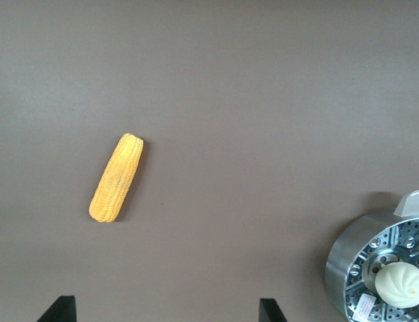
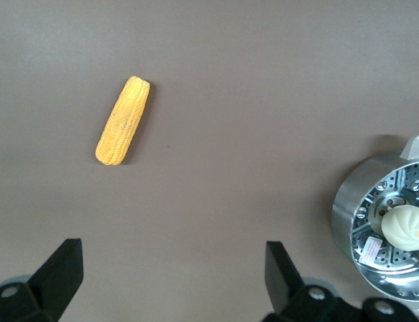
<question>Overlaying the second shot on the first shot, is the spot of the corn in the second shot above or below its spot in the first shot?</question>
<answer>Above</answer>
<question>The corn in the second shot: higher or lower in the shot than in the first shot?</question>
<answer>Higher</answer>
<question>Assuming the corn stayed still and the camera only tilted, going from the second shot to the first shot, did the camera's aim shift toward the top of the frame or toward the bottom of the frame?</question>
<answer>Toward the top of the frame</answer>
